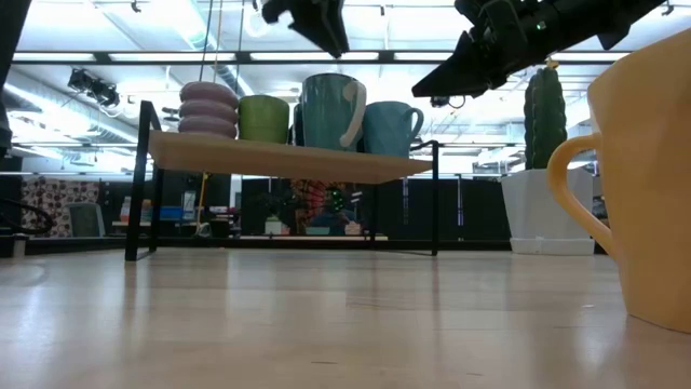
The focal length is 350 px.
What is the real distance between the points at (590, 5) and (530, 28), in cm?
5.6
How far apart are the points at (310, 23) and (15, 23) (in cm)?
34.2
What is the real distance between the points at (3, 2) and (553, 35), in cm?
58.8
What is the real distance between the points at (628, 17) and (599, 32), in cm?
2.6
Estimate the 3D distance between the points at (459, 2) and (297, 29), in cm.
20.9
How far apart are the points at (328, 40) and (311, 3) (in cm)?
5.3
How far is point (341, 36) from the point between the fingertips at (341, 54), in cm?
2.8
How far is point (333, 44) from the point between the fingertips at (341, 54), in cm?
2.9
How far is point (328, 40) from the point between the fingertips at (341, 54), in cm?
3.5
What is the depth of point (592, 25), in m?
0.351
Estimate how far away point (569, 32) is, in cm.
35.4
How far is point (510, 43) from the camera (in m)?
0.299
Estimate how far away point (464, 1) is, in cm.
38.6
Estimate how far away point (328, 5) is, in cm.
50.4
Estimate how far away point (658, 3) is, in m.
0.351
